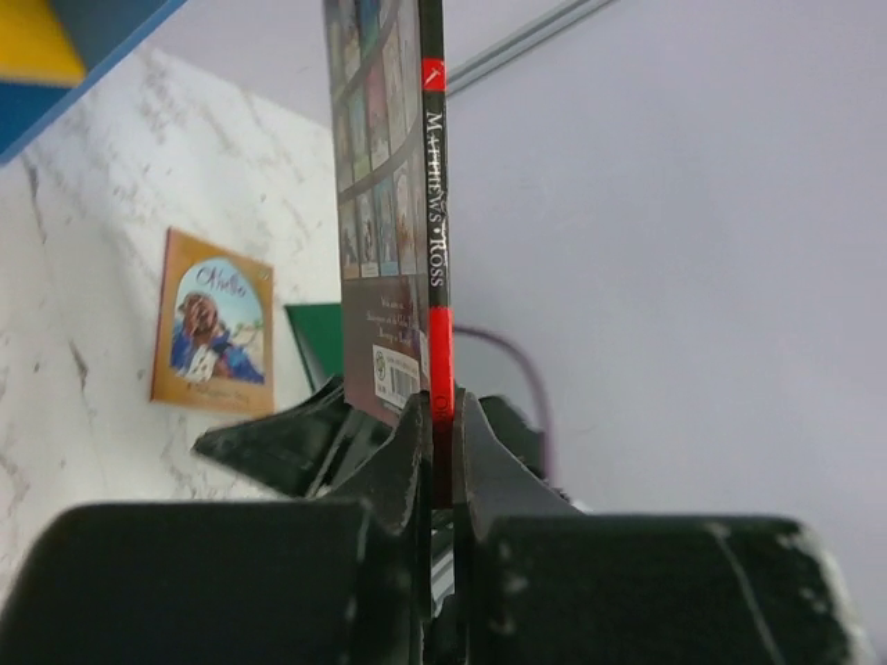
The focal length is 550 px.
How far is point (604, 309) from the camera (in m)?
0.84
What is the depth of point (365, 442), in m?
0.38
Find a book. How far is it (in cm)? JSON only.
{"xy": [214, 352], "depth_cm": 56.6}
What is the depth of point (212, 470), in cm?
53.1
